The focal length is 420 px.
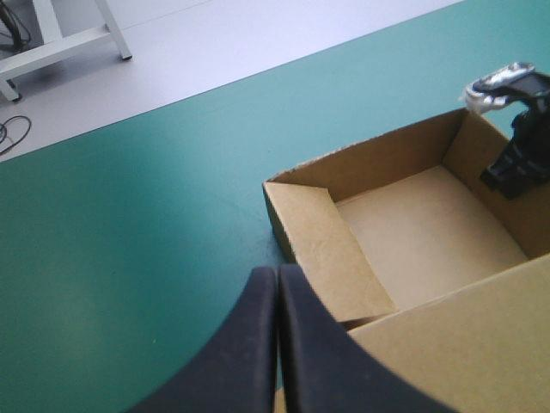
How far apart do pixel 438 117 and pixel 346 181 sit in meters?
0.13

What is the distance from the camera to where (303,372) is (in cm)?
6.9

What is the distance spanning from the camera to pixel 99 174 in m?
0.65

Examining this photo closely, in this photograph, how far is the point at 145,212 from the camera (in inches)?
23.60

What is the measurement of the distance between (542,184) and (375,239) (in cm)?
18.5

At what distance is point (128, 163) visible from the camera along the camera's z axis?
2.154ft

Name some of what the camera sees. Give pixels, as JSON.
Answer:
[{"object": "floor", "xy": [258, 33]}]

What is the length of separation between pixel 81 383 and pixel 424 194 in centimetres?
46.8

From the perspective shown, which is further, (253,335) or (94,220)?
(94,220)

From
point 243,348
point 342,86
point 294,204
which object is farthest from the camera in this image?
point 342,86

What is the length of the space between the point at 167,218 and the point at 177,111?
206 mm

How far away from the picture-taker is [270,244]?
549 mm

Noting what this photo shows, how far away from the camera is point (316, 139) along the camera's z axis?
2.093 ft

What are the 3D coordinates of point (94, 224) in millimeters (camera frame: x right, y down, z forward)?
(-247, 54, 599)

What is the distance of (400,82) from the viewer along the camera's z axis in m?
0.69

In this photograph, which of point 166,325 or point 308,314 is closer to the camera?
point 308,314

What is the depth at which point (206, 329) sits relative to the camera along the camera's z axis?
1.635 feet

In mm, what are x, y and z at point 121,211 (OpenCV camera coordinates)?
(-213, 37, 607)
